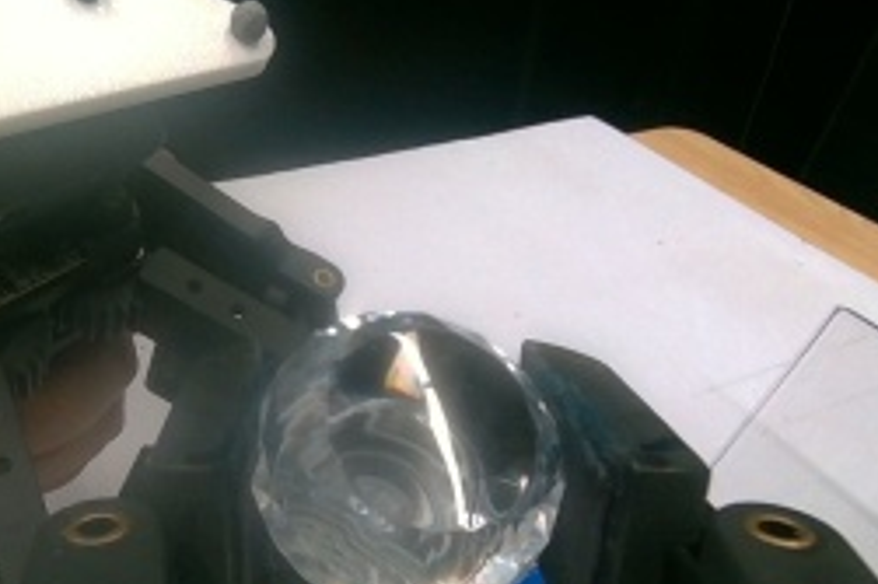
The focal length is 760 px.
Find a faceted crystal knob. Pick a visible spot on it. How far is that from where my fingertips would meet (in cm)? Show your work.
Where the fingertips would meet: pixel (390, 428), depth ≈ 11.2 cm
Faceted crystal knob: pixel (390, 547), depth ≈ 7.9 cm
Forward = object depth − fingertip depth = 7.9 − 11.2 = -3.3 cm
Right of the fingertips ≈ -0.3 cm
Down from the fingertips ≈ 1.0 cm
Straight-line distance = √(forward² + right² + down²) = √((-3.3)² + (-0.3)² + 1.0²) = 3.5 cm
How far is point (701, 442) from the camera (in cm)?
31.4
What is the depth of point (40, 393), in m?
0.170
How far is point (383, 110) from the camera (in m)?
1.199
